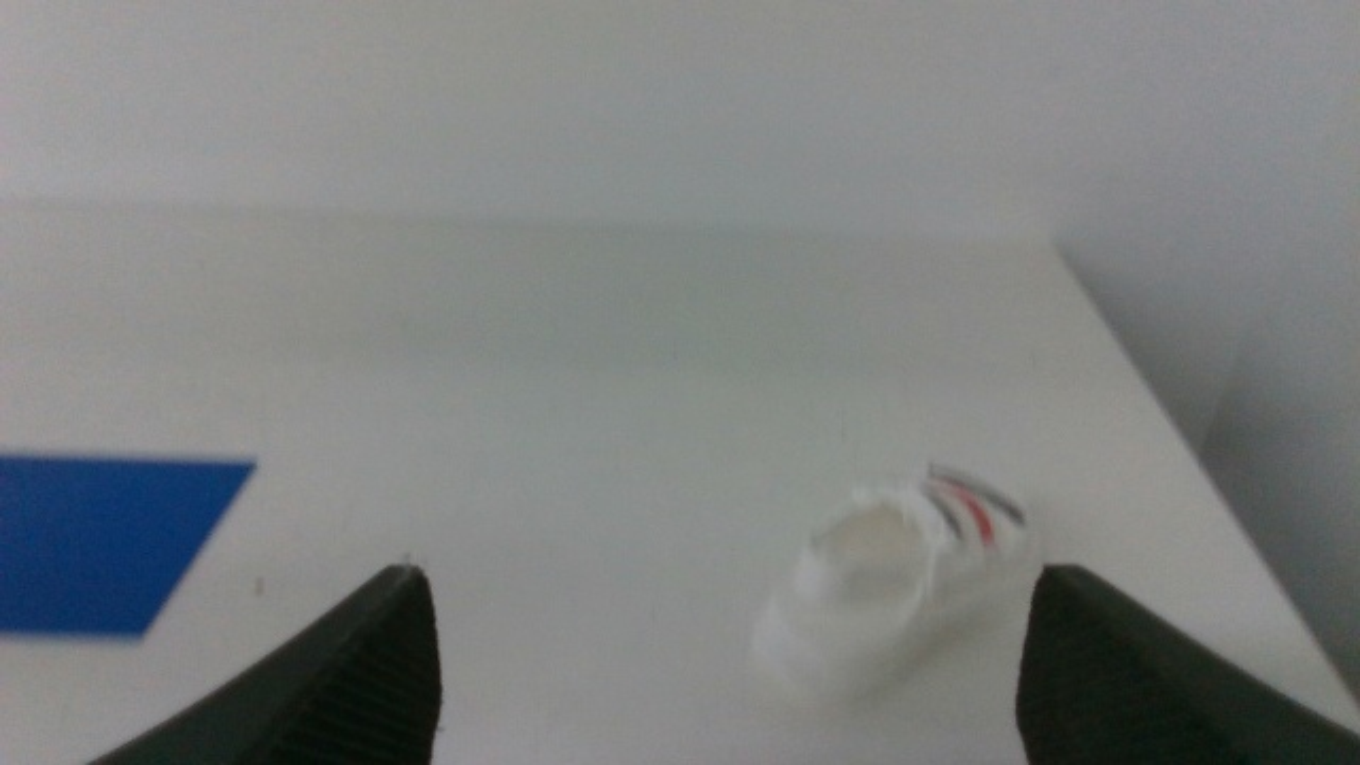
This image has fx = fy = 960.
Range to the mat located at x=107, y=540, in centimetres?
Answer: 35.7 cm.
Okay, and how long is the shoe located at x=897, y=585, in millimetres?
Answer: I'd put the shoe located at x=897, y=585 at 107 mm.
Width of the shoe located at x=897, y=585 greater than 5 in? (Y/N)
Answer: N
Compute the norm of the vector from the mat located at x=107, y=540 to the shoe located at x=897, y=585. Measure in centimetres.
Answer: approx 28.4 cm
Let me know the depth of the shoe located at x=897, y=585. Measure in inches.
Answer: That's 11.8 in.
